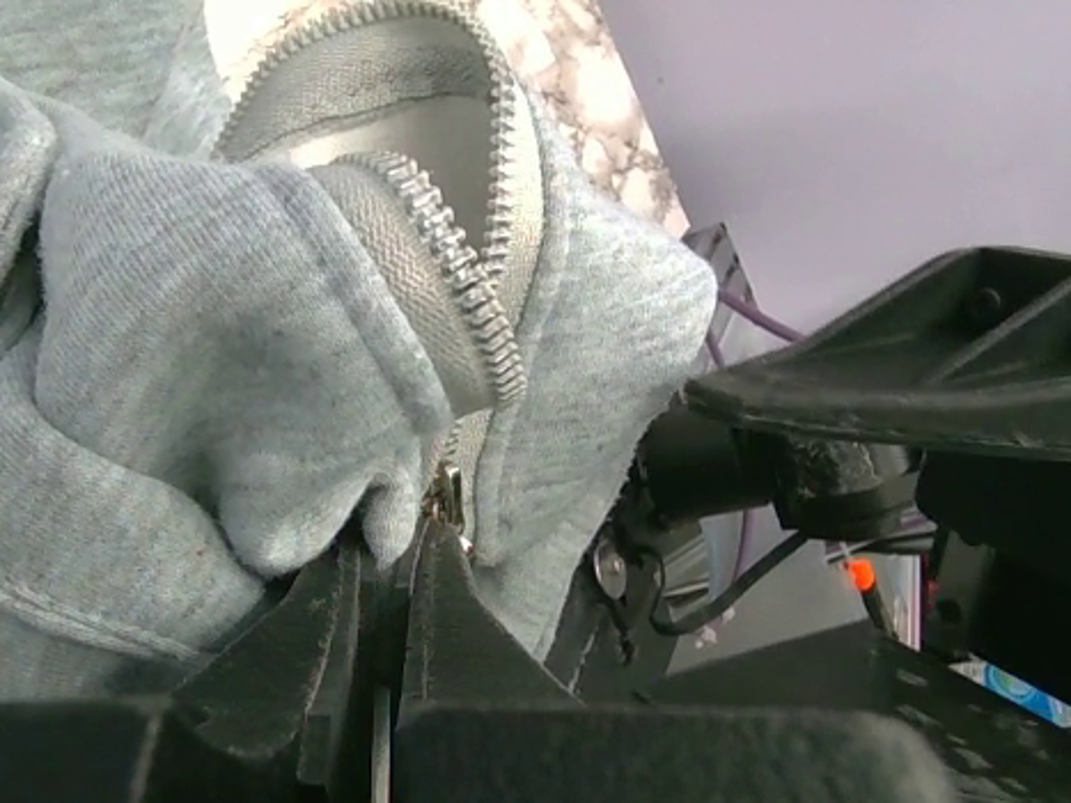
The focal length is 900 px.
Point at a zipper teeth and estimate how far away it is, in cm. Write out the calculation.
Position in the image: (443, 237)
Endpoints: (372, 153), (526, 381)
Size in pixels = √((526 - 372)² + (381 - 153)²) = 275 px
Real size ≈ 3.5 cm
Distance = focal length · real size / size in pixels = 900 · 3.5 / 275 = 11.5 cm
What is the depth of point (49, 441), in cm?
11.1
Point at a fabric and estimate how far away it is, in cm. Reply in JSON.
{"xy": [51, 375], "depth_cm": 11.2}
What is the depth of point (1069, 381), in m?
0.137
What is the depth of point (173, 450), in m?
0.114
